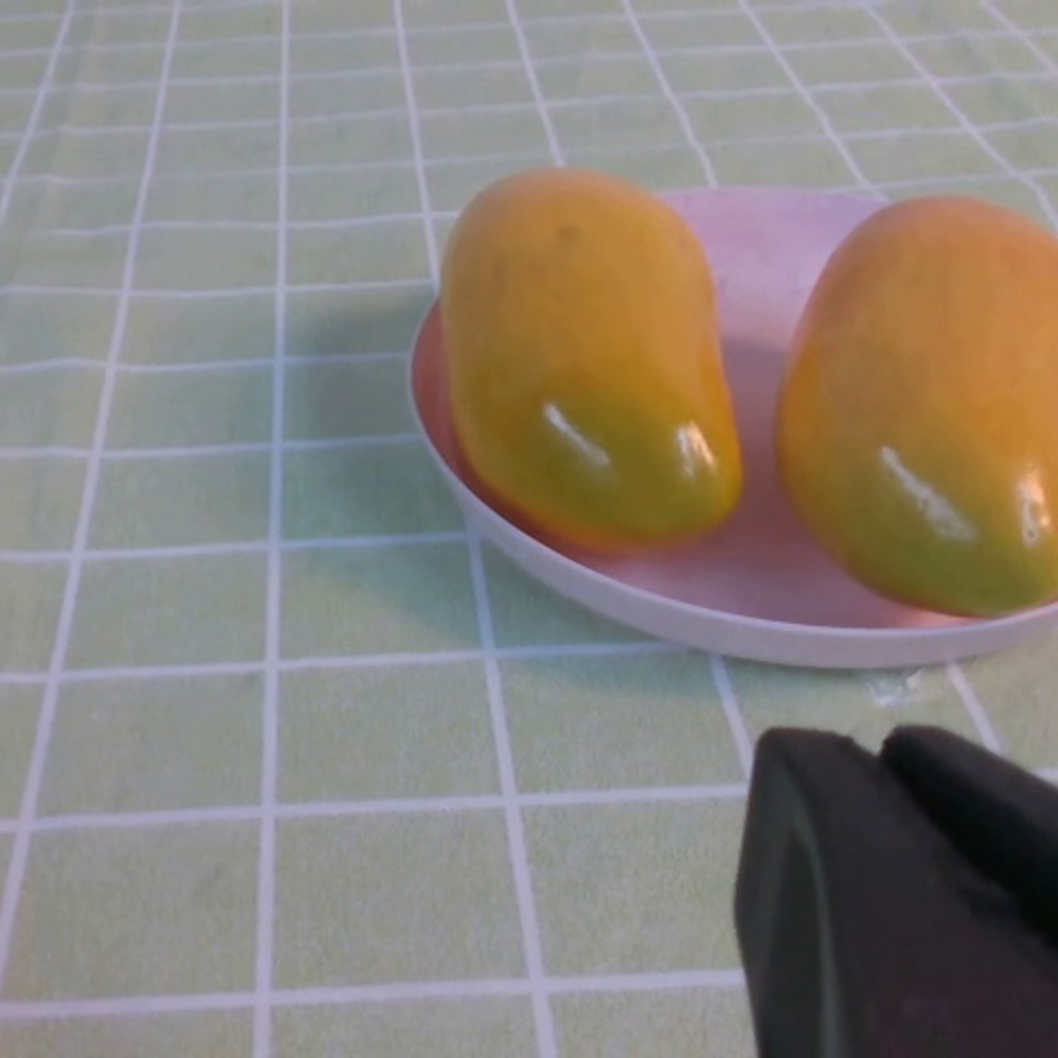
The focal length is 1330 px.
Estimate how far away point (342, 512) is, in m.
0.328
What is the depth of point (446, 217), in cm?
43.8
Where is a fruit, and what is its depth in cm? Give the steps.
Location: (585, 355)
Edge pixels: (451, 380), (719, 339)
Span in the image = sqrt((719 - 451)**2 + (380 - 339)**2) = 271 px
Real span ~ 6.0 cm
Depth = focal length * real span / span in the image = 1330 * 6.0 / 271 = 29.4 cm
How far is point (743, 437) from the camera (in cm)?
33.5
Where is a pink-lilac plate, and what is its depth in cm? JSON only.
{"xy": [684, 620], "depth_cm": 27.4}
